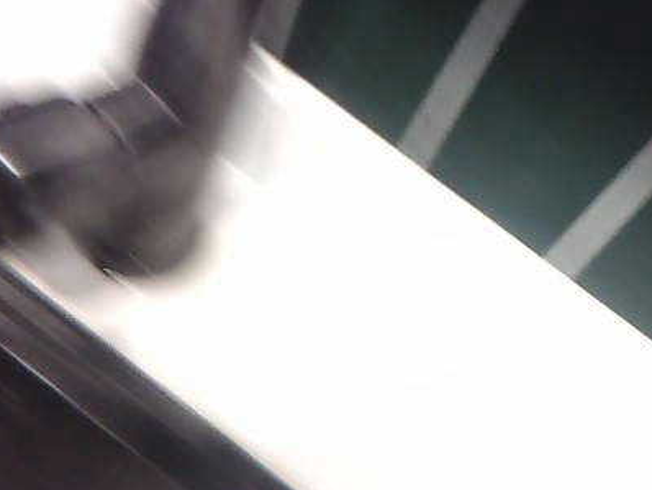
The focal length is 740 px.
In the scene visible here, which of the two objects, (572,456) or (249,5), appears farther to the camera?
(572,456)

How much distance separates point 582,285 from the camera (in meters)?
0.296

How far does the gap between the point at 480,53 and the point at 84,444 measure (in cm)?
19.2

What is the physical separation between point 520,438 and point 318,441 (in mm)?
92

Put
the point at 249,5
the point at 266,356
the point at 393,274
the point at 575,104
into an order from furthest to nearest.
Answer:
1. the point at 393,274
2. the point at 266,356
3. the point at 575,104
4. the point at 249,5

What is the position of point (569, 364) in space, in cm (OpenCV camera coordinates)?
(10.2, 5.0, 30.3)

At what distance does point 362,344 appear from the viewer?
31.5 cm

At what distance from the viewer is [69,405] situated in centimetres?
25.6

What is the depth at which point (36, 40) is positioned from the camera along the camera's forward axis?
0.363 metres

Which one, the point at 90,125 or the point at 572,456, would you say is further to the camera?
the point at 572,456

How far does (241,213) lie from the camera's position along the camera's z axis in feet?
1.119

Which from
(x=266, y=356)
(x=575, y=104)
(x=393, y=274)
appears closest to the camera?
(x=575, y=104)

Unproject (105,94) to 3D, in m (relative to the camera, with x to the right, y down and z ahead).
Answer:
(-0.064, -0.044, 0.234)

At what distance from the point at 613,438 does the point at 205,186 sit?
0.655 ft

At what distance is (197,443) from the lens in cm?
26.0

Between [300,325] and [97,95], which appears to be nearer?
[97,95]

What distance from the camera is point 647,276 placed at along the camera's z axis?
278 mm

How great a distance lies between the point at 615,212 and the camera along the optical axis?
272 mm

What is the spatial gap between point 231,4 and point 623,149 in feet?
0.463

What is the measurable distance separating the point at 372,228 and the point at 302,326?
5.3 centimetres

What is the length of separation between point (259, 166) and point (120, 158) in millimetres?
115

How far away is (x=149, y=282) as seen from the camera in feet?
0.987

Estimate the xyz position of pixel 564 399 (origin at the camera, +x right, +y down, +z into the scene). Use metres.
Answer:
(0.103, 0.067, 0.312)
